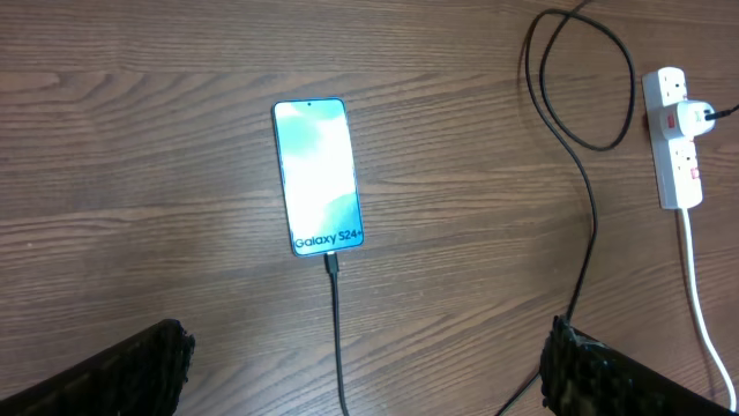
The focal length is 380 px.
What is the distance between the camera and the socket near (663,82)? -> 53.6 centimeters
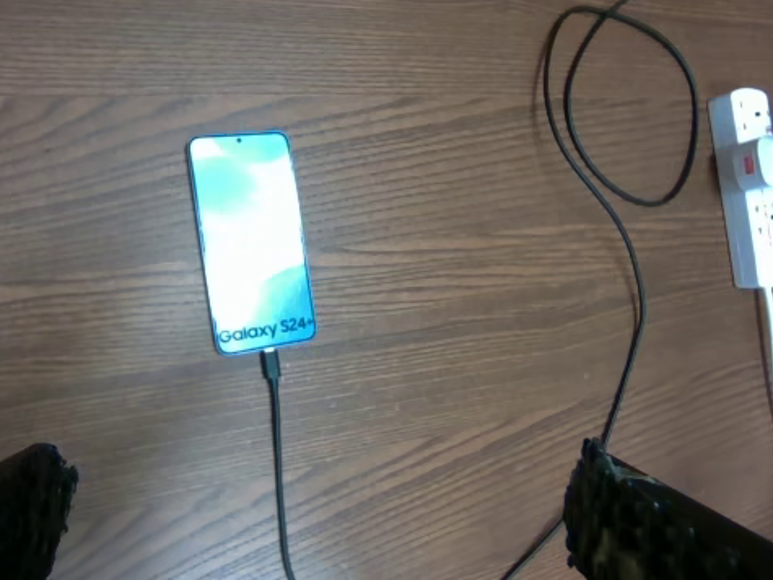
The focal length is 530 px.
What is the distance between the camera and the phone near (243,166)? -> 38.5 centimeters
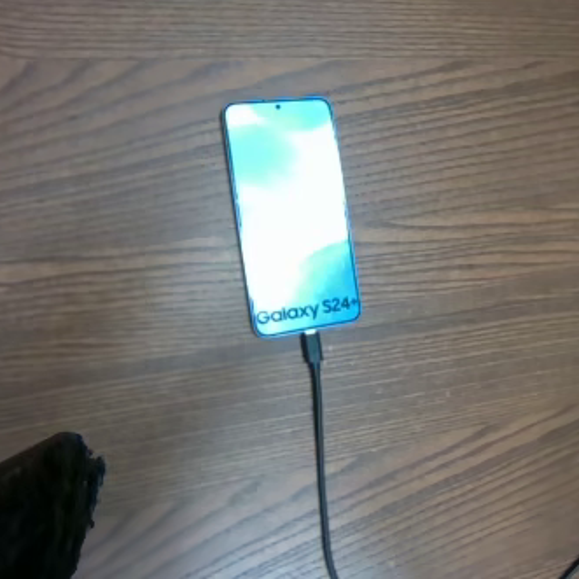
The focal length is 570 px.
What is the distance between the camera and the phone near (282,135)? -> 38.4 centimeters
